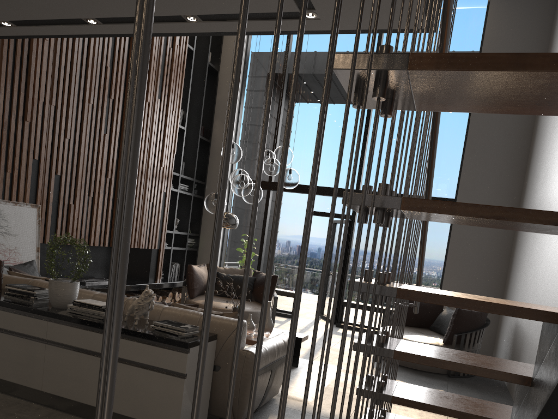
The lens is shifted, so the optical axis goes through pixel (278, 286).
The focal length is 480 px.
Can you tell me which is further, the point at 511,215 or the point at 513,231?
the point at 513,231

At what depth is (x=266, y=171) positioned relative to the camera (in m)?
4.91

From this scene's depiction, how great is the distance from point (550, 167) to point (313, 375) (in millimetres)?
3618

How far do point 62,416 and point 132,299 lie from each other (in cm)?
97

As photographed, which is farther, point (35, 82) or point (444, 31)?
point (35, 82)

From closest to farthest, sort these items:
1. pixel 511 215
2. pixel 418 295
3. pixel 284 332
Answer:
pixel 511 215 < pixel 418 295 < pixel 284 332

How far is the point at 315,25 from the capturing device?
2.71 m

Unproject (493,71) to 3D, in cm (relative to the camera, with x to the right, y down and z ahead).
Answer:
(36, -36, 80)

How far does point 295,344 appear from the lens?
546cm

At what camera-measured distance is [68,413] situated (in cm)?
340

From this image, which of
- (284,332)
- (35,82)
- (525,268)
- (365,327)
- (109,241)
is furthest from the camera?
(365,327)

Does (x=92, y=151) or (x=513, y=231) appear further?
(x=513, y=231)

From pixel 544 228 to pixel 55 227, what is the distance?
5.89m

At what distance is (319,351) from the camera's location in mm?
6532

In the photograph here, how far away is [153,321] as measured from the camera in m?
3.53

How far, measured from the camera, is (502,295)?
25.5ft

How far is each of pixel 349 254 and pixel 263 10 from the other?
6.36m

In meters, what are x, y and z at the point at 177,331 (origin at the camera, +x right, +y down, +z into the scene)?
(-0.68, 0.30, 3.19)

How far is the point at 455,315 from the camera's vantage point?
236 inches

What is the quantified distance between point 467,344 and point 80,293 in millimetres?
4647

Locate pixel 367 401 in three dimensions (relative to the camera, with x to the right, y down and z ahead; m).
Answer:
(0.29, 0.37, 1.55)

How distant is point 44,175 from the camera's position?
18.4 feet

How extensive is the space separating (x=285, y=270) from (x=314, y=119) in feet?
9.49
